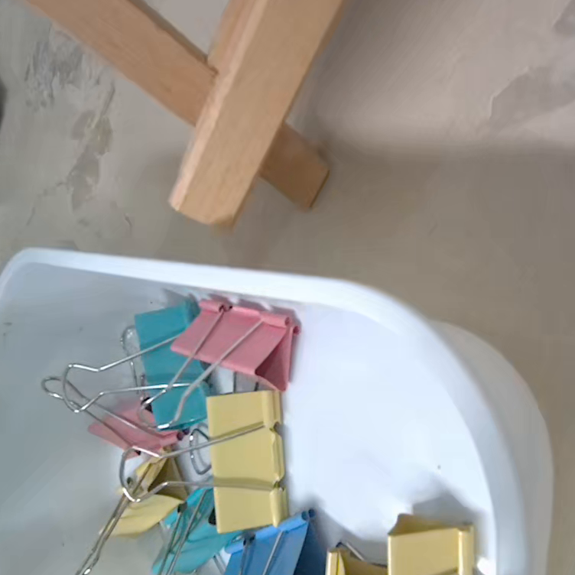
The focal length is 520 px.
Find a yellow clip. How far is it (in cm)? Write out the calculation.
Location: (252, 457)
Opposite edges: (212, 464), (283, 459)
Size in the image = √((283 − 212)² + (464 − 459)²) = 71 px
Real size ≈ 2.9 cm
Depth = focal length × real size ÷ size in the image = 520 × 2.9 ÷ 71 = 21.2 cm
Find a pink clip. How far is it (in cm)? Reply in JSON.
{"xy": [237, 336], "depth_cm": 19.5}
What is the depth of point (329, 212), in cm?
19.8
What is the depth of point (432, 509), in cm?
17.2
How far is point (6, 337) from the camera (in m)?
0.21
